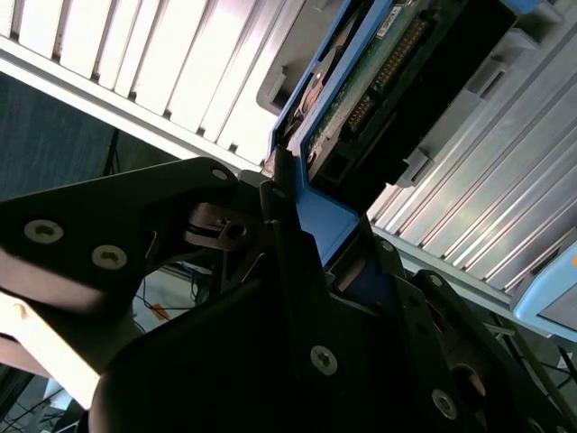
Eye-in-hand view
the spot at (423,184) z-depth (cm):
43.0
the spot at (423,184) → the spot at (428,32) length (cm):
34.8
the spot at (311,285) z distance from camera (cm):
8.2
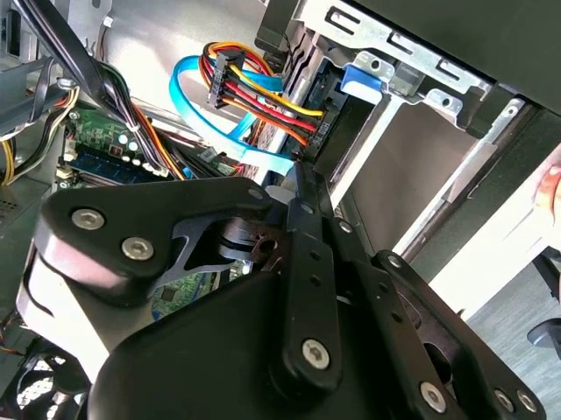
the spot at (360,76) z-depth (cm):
14.1
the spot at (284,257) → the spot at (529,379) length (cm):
266.2
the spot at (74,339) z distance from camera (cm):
7.1
